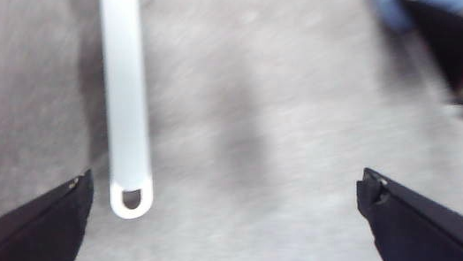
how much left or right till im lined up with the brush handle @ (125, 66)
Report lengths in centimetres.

left by 5.4

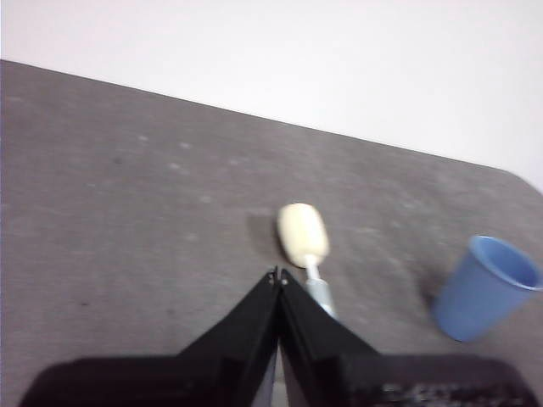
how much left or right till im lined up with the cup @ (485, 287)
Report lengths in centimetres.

right by 21.7

